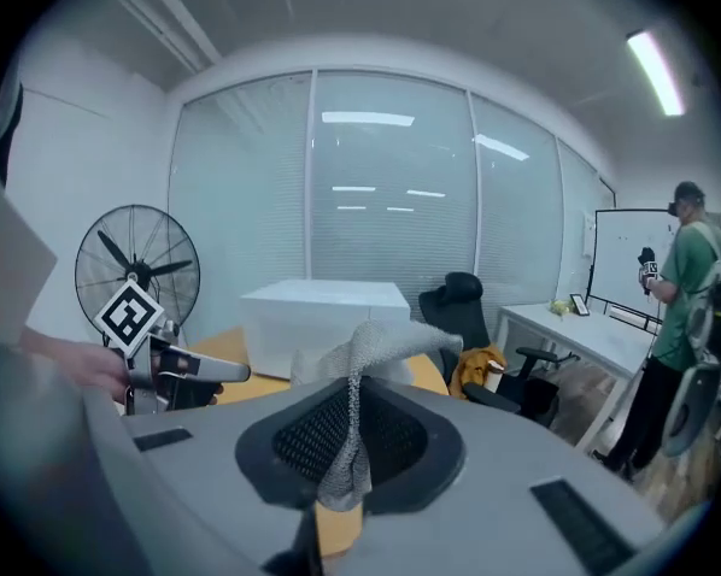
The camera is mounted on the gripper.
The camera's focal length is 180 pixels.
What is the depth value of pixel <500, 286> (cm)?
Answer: approximately 115.1 centimeters
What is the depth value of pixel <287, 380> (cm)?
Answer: approximately 50.3 centimeters
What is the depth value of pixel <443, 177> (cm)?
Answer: approximately 98.5 centimeters
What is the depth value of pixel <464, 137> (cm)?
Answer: approximately 92.9 centimeters
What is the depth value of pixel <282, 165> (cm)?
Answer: approximately 90.7 centimeters
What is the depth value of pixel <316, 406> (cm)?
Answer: approximately 7.0 centimeters
